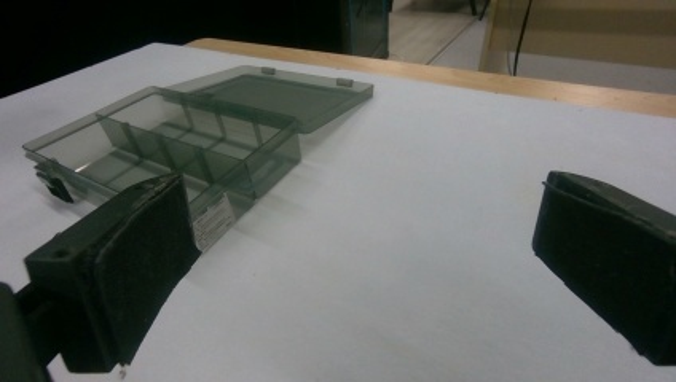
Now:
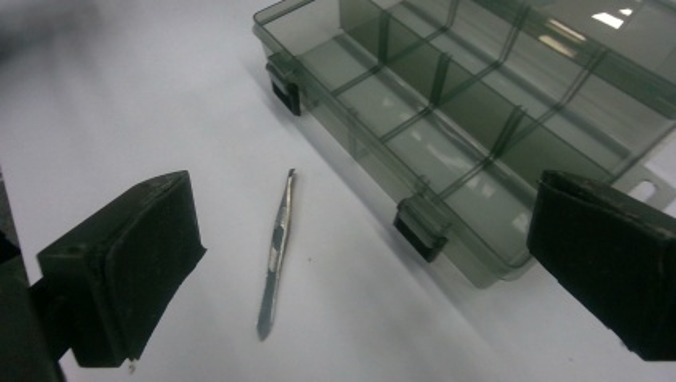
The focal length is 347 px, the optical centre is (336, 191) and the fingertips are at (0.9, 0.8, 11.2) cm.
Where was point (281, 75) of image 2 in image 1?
[45, 175]
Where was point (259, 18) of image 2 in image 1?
[29, 147]
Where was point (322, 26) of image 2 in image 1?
[96, 146]
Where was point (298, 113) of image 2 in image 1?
[71, 201]
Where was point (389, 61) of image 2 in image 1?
[149, 156]
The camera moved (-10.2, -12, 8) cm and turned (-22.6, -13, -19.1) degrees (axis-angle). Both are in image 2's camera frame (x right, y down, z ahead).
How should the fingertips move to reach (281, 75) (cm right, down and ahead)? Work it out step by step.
Same point in image 1: (45, 175)
Lens distortion: small
With the camera's turn undone = (45, 175) rotated by (22.6, 13, 19.1) degrees = (170, -43)
Disparity in y = -43 − 75 = -118 px
Pixels from centre = -43 − 191 = -234 px
Depth = (focal length × move down − pixels from centre × move ahead) ÷ disparity = (347 × (-12) − (-234) × 8) ÷ (-118) = (-4164 − (-1872)) ÷ (-118) = -2292 ÷ (-118) = 19.4 cm
Right of the camera = (x − centre x) × depth ÷ focal length = (281 − 336) × 19.4 ÷ 347 = -3.1 cm
Down from the camera = (y − centre y) × depth ÷ focal length = (75 − 191) × 19.4 ÷ 347 = -6.5 cm
From the fingertips = (right, down, depth) − fingertips = (-3.1, -6.5, 19.4) − (0.9, 0.8, 11.2) = (-4.0, -7.3, 8.2) cm
Would closing now pinch that exact spot? no
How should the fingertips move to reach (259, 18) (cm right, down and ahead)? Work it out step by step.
Same point in image 1: (29, 147)
Lens distortion: small
With the camera's turn undone = (29, 147) rotated by (22.6, 13, 19.1) degrees = (159, -80)
Disparity in x = 159 − 259 = -100 px
Pixels from centre = 159 − 336 = -177 px
Depth = (focal length × move right − pixels from centre × move ahead) ÷ disparity = (347 × (-10.2) − (-177) × 8) ÷ (-100) = (-3539.4 − (-1416)) ÷ (-100) = -2123.4 ÷ (-100) = 21.2 cm
Right of the camera ≈ -4.8 cm
Down from the camera ≈ -10.7 cm
From the fingertips = (right, down, depth) − fingertips = (-4.8, -10.7, 21.2) − (0.9, 0.8, 11.2) = (-5.7, -11.5, 10.0) cm
Would closing now pinch that exact spot? no
